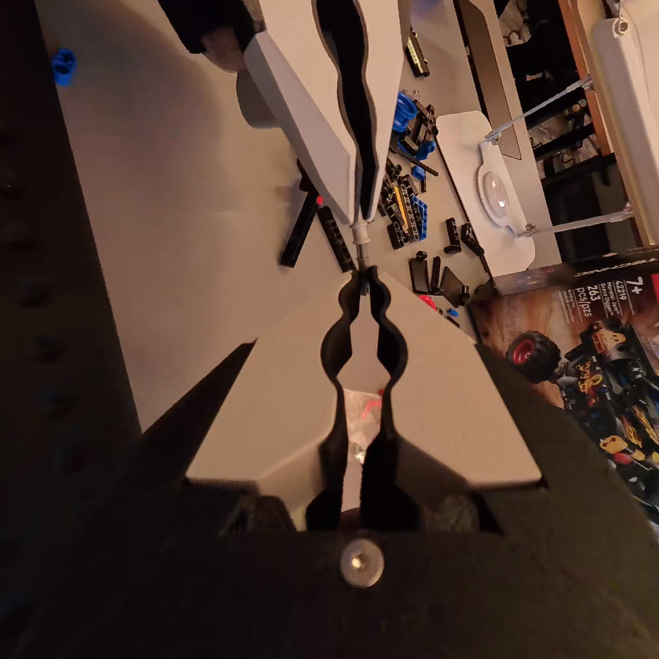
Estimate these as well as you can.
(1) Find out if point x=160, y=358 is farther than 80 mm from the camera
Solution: yes
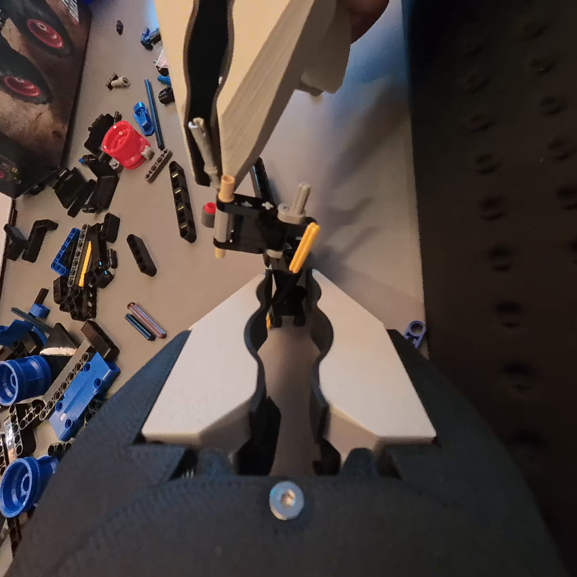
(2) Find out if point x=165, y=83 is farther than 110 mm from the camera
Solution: yes
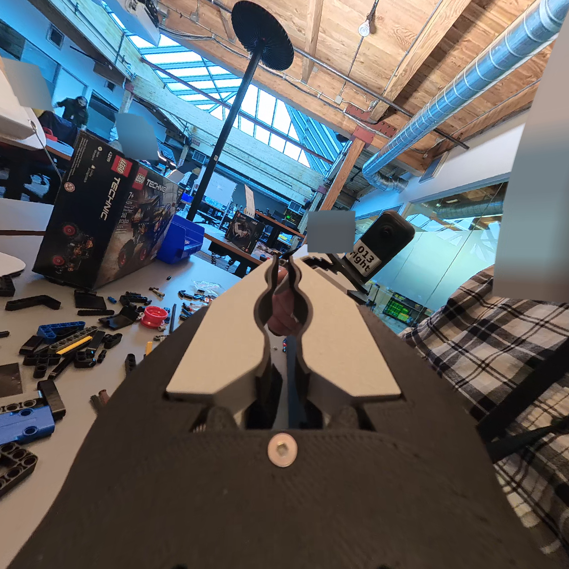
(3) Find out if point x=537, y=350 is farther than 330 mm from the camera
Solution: no
